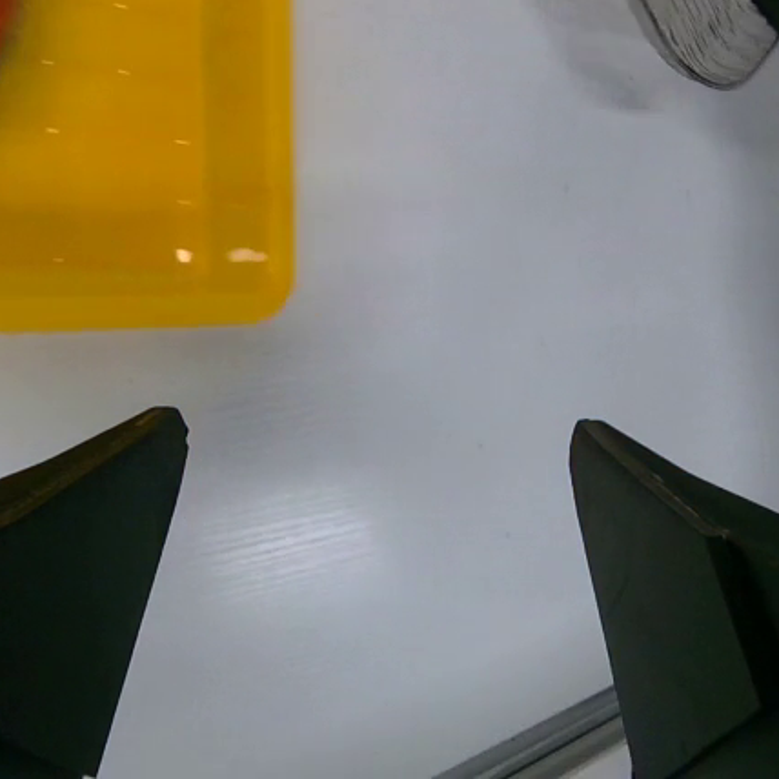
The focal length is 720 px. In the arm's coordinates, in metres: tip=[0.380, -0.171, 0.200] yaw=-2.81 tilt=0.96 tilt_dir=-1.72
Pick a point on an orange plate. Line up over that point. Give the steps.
Orange plate: at (108, 188)
Going straight down, the gripper lands at: (147, 360)
Offset right in the image ≈ -0.015 m
Offset up in the image ≈ 0.070 m
Image right, in the arm's axes = (cos(yaw), sin(yaw)) = (cos(-2.81), sin(-2.81)) = (-0.946, -0.326)
Image up, in the arm's axes = (-sin(yaw), cos(yaw)) = (0.326, -0.946)
Move = offset right × image right + offset up × image up = -0.015 × (-0.946, -0.326) + 0.070 × (0.326, -0.946) = (0.037, -0.061) m
New position = tip + move = (0.380, -0.171) + (0.037, -0.061) = (0.417, -0.232) m
Length of the move = √(0.037² + (-0.061)²) = 0.071 m
Already lined up (within 0.02 m)? 0.071 ≥ 0.02, so no
